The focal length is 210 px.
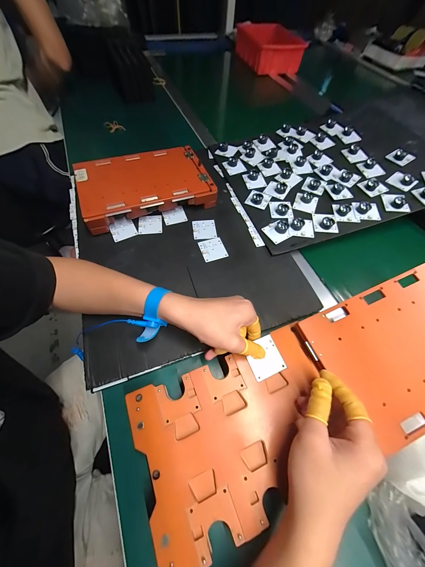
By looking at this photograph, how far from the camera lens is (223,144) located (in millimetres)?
510

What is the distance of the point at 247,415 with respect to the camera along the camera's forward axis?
0.248 meters

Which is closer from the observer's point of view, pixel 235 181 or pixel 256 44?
pixel 235 181

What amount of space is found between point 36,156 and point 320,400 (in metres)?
0.777

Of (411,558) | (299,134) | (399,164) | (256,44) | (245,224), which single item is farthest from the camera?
(256,44)

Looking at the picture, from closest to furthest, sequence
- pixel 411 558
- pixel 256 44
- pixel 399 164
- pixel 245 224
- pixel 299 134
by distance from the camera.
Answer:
pixel 411 558, pixel 245 224, pixel 399 164, pixel 299 134, pixel 256 44

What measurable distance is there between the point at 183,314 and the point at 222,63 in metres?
1.402

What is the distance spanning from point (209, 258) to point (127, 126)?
29.93 inches

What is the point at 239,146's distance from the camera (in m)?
0.527

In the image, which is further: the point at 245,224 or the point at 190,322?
the point at 245,224

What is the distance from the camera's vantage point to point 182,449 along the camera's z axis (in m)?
0.231

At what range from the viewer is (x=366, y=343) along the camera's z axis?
10.62 inches

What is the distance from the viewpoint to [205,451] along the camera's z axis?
231 mm

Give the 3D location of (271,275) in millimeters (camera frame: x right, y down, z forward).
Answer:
(105, -14, 373)

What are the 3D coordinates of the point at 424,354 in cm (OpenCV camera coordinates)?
(26.2, 8.7, 26.1)

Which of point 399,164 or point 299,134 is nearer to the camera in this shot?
point 399,164

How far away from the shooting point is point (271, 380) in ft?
0.879

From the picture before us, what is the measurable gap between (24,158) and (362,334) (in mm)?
806

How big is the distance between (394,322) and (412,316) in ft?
0.088

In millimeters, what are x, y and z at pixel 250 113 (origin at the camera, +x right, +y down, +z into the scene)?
(189, -844, 1051)

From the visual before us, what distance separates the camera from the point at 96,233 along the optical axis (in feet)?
1.263

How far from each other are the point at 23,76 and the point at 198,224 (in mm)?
616

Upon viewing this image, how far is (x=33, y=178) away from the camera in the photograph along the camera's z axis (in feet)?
1.853
